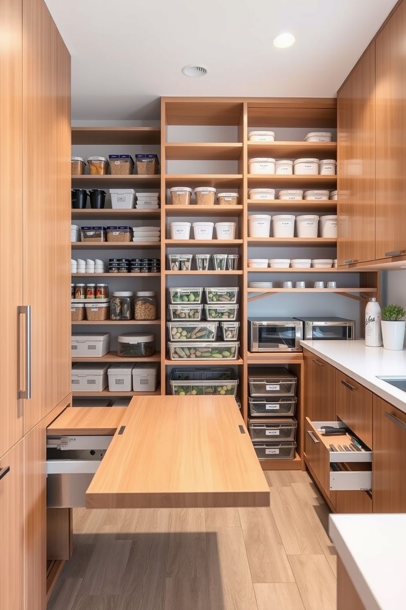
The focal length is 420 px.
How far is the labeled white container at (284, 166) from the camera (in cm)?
298.4
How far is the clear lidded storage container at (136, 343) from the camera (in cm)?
305.7
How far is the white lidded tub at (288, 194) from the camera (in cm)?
300.4
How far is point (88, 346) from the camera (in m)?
3.04
